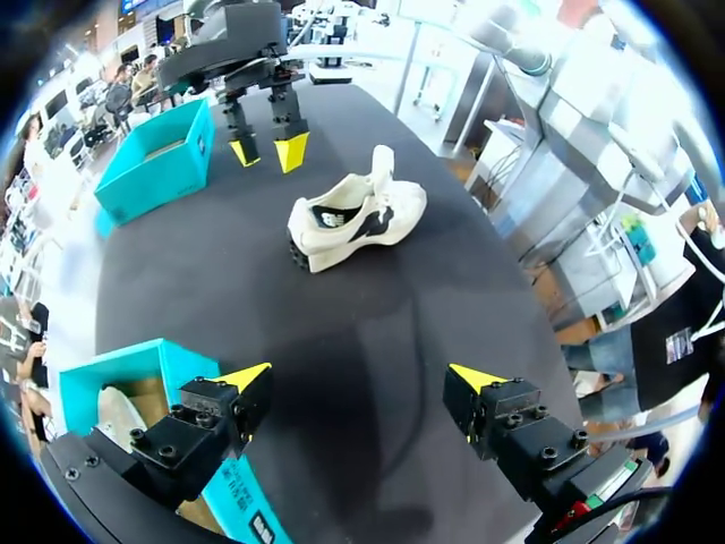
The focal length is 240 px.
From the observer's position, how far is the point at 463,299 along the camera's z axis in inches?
16.24

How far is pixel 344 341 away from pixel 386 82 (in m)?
4.09

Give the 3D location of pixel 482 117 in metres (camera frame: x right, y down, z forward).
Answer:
(1.089, -1.437, 1.591)

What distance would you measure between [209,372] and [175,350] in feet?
0.27

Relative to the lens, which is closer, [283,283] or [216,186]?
[283,283]

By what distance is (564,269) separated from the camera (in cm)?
85.1

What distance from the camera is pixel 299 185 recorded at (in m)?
0.49

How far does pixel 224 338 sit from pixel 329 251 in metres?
0.22

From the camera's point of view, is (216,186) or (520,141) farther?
(520,141)

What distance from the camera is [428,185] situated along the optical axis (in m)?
0.55

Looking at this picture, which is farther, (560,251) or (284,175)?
(560,251)

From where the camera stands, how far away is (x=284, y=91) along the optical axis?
158 millimetres

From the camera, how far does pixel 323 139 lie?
23.34 inches

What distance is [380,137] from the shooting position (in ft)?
2.08

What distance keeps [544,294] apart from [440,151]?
151.5 cm

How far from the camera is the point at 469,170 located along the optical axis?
189.9 centimetres

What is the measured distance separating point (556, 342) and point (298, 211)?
589 millimetres

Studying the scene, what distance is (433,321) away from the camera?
0.39 meters

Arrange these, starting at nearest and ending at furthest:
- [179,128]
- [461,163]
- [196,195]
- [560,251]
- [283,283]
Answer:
[283,283]
[196,195]
[179,128]
[560,251]
[461,163]

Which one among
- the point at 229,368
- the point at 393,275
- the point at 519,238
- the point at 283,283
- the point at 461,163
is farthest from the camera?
the point at 461,163

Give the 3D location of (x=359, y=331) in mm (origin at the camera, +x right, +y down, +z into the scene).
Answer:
(-1, 83, 363)

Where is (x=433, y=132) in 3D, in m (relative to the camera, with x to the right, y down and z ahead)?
(0.777, -1.554, 2.138)

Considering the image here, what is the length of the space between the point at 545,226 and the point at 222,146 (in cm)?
107.4
